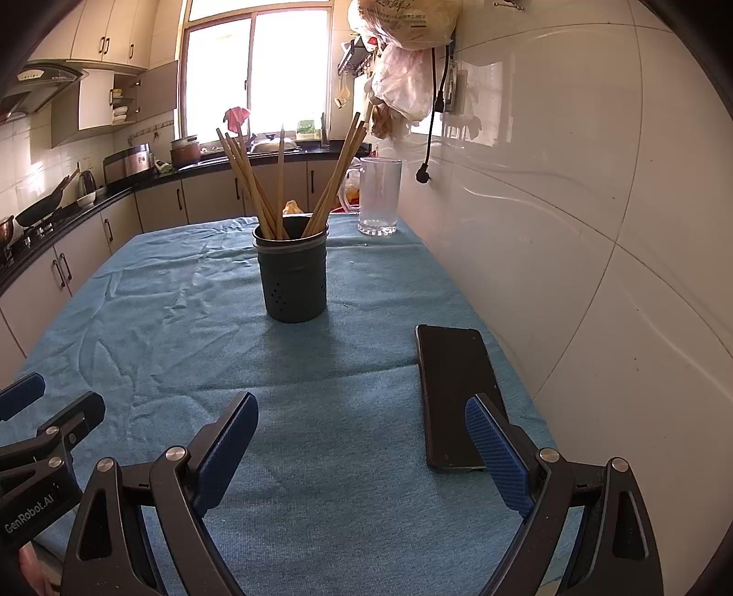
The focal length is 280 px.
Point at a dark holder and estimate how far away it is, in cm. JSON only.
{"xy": [291, 266], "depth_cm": 26.8}
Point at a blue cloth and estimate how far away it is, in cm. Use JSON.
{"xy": [334, 504], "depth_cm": 16.0}
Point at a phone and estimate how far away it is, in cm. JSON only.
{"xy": [456, 371], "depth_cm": 24.9}
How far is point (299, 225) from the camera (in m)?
0.312
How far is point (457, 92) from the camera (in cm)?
45.5
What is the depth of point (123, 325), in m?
0.282
